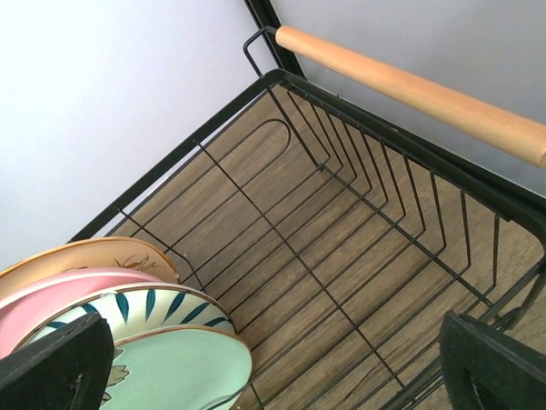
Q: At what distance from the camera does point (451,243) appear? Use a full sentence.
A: The z-distance from the camera to point (451,243) is 35.6 cm.
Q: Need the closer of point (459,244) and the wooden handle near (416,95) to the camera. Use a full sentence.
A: In the depth comparison of point (459,244) and the wooden handle near (416,95), the closer one is the wooden handle near (416,95).
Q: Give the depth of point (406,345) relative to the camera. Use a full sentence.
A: The camera sees point (406,345) at a depth of 32.4 cm.
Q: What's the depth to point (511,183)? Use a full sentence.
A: Point (511,183) sits 37.4 cm from the camera.
